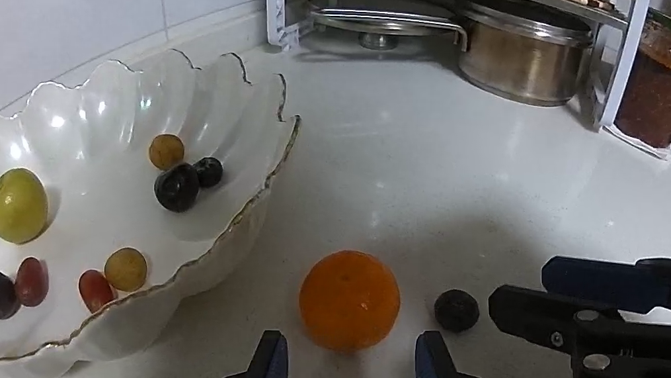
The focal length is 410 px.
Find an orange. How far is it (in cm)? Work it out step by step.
Position in the image: (350, 300)
Endpoints: (300, 317), (397, 285)
Size in pixels = √((397 - 300)² + (317 - 285)²) = 102 px
Actual size ≈ 4.6 cm
Distance = focal length × actual size / size in pixels = 410 × 4.6 / 102 = 18.5 cm
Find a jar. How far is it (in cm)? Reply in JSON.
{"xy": [660, 87], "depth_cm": 30.6}
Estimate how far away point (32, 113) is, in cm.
24.9
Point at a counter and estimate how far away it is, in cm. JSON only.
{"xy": [488, 186], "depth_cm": 28.3}
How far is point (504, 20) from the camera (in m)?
0.337
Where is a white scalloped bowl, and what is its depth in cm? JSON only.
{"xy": [224, 100], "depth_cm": 26.5}
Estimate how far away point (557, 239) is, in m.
0.246
